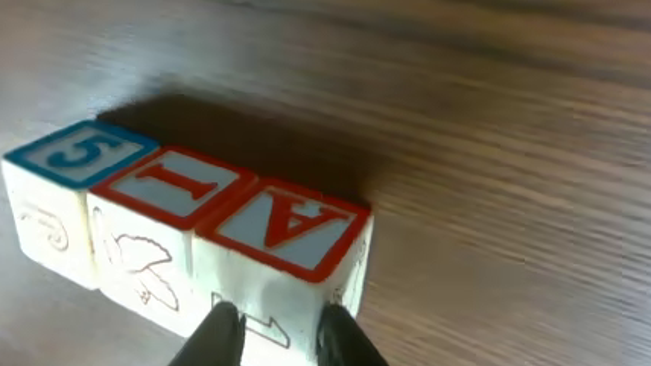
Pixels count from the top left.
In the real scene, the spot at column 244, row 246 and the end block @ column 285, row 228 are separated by 1.1 centimeters, point to point.
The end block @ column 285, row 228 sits 10.5 centimeters from the camera.
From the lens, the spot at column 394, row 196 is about 11.6 centimeters away.
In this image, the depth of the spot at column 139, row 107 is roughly 14.0 centimeters.
